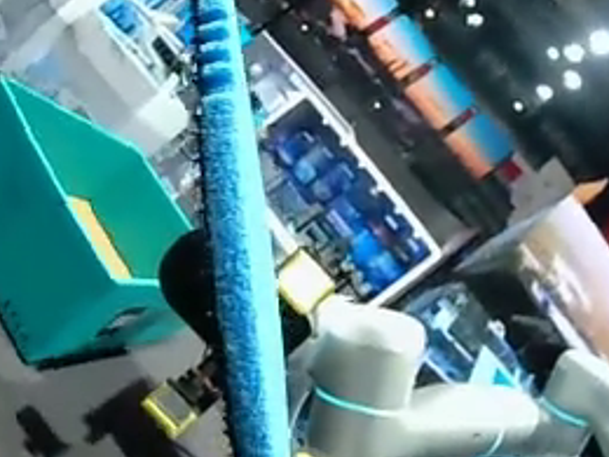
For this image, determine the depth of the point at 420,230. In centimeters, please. Approx. 644 cm
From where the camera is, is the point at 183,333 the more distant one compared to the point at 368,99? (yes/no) No
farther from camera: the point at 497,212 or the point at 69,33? The point at 497,212
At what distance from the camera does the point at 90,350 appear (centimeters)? Approx. 53 cm
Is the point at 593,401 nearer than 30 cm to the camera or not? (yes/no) No
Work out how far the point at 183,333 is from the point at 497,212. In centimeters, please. Approx. 615 cm
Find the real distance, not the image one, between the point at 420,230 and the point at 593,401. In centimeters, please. Approx. 597 cm
